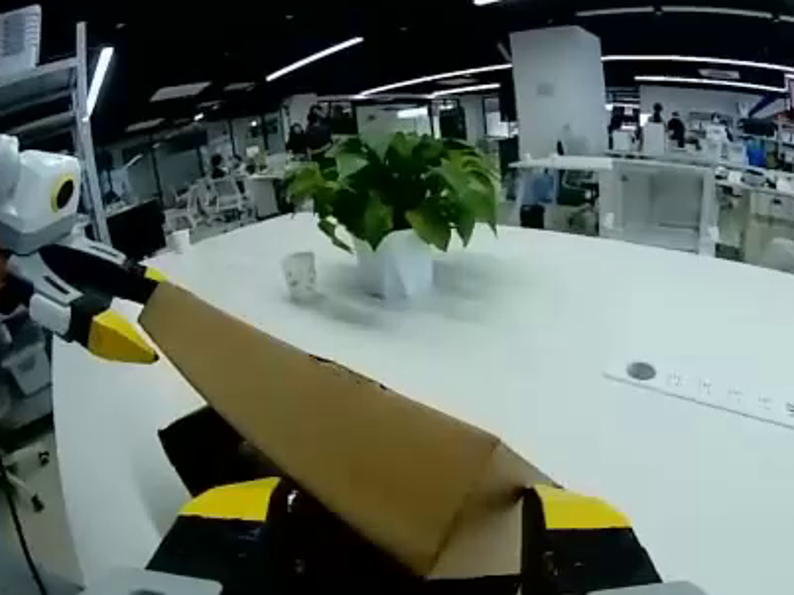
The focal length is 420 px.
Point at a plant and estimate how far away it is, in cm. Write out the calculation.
Location: (430, 186)
Edge pixels: (288, 193), (495, 189)
Apparent size = sqrt((495 - 288)**2 + (193 - 189)**2) = 207 px
Physical size ~ 36.1 cm
Distance from the camera = focal length * physical size / apparent size = 420 * 36.1 / 207 = 73.2 cm
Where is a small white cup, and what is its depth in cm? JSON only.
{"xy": [298, 264], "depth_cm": 79.6}
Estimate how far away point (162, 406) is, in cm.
48.4
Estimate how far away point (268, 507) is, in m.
0.089
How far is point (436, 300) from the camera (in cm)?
73.1
